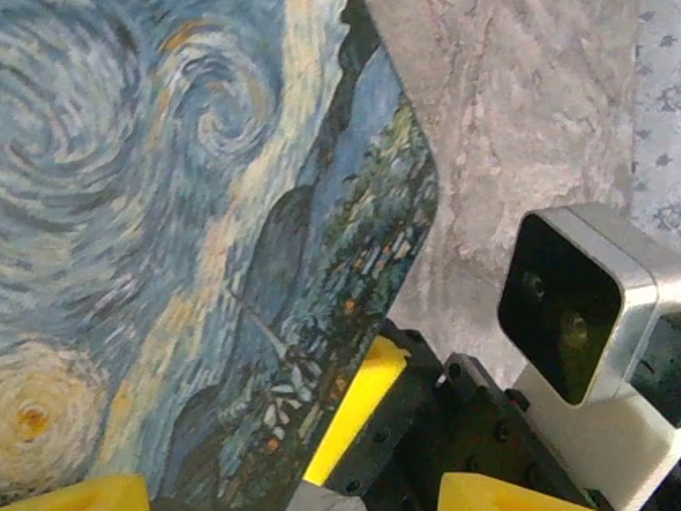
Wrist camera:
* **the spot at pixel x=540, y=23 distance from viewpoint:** 43 centimeters
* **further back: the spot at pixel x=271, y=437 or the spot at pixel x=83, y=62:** the spot at pixel x=271, y=437
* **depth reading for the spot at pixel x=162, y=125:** 10 centimeters
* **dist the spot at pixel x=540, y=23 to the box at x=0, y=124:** 41 centimeters
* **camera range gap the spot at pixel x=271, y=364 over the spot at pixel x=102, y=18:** 3 centimeters
